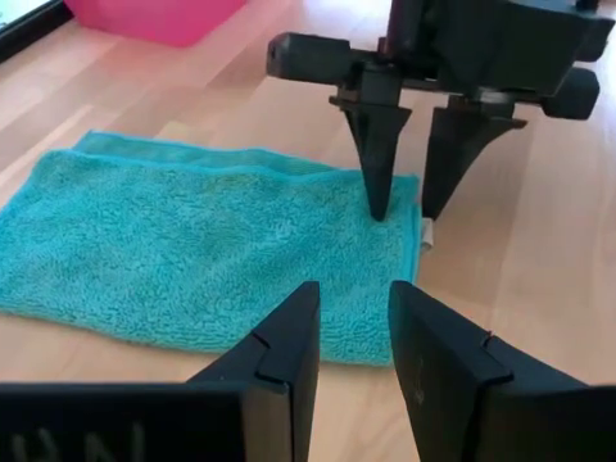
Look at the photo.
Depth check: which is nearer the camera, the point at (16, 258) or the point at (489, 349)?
The point at (489, 349).

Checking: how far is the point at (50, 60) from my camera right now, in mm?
447 mm.

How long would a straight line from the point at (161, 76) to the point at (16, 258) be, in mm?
225 mm.

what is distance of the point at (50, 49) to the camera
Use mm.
465 mm.

